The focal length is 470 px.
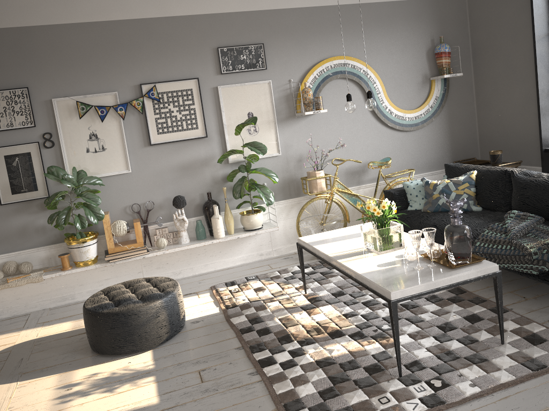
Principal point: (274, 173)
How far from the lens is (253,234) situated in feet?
15.7

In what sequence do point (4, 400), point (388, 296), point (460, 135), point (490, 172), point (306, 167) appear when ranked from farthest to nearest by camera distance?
point (460, 135) > point (306, 167) > point (490, 172) > point (4, 400) > point (388, 296)

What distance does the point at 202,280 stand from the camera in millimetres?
4734

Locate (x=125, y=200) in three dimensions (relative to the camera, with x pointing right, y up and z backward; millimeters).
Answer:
(-1470, -275, -4685)

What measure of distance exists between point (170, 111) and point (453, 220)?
298cm

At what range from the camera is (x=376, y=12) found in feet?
17.6

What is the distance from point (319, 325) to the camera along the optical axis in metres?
3.35

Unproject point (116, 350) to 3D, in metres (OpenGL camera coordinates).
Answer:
(-1.10, -1.24, -3.30)

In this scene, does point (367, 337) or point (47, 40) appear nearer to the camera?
point (367, 337)

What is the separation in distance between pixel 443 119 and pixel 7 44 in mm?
4704

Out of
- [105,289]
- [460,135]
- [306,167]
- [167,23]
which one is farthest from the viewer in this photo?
[460,135]

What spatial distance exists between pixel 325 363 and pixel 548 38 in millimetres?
4109

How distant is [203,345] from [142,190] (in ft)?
6.33

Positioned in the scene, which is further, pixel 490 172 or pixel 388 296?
pixel 490 172

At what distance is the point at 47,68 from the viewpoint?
439cm

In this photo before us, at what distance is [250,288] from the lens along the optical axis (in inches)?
168

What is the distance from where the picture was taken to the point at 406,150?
18.4 feet

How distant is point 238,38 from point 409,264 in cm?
303

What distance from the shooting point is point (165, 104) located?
4709mm

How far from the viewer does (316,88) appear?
516 cm

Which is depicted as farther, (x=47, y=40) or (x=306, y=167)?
(x=306, y=167)

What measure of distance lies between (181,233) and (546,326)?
10.3 ft

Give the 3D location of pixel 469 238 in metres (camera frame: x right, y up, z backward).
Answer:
(1.14, -0.38, -2.77)
